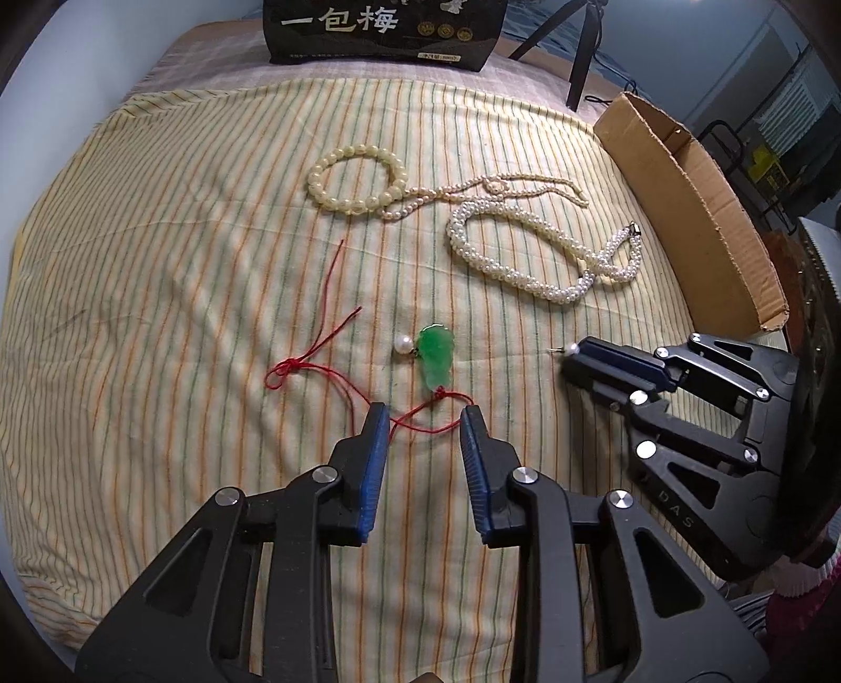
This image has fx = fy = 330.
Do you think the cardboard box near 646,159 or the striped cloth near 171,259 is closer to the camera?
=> striped cloth
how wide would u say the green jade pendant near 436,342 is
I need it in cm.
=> 1.6
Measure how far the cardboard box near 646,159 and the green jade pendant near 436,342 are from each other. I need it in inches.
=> 9.9
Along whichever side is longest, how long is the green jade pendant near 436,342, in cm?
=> 3.0
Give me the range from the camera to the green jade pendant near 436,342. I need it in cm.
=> 14.7
